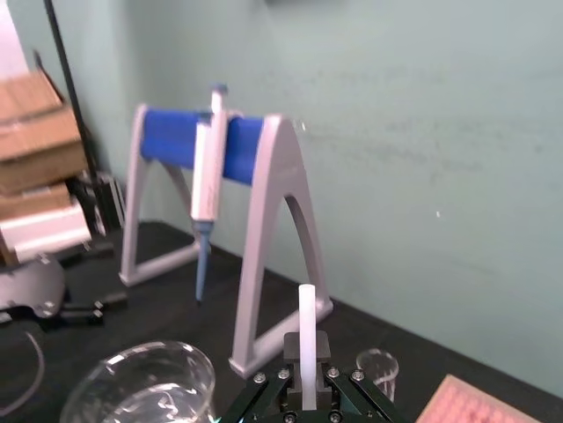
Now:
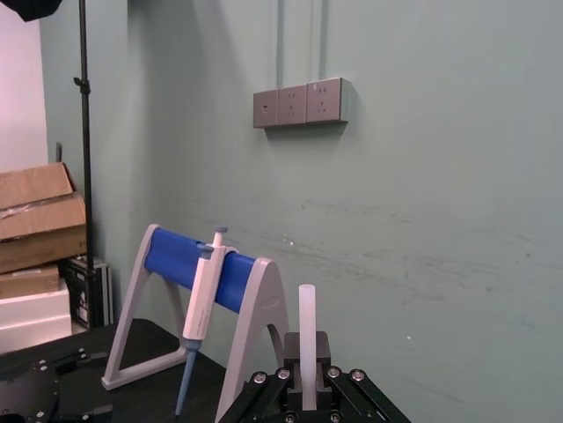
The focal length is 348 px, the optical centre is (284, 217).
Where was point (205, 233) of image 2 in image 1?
hidden
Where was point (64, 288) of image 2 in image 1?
[77, 206]
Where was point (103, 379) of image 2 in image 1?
[120, 275]
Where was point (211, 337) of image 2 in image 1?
[228, 237]
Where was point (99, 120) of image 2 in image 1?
[71, 14]
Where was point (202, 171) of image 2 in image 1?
[195, 57]
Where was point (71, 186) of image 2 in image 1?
[59, 98]
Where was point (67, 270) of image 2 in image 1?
[77, 190]
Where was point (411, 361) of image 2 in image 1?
[439, 238]
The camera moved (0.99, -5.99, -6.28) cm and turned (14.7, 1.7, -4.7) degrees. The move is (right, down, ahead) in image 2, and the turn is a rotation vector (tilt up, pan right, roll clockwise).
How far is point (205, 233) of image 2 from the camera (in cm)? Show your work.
Same point in image 1: hidden, so can't triangulate
Depth by eye ≈ 110.7 cm
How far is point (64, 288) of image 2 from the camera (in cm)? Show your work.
Same point in image 1: (77, 206)
Lens distortion: small
With the camera's turn undone = (77, 206) rotated by (-14.7, -1.7, 4.7) degrees = (57, 279)
Disparity in y = 279 - 288 = -9 px, too small to triangulate
Depth by eye ≈ 155.6 cm
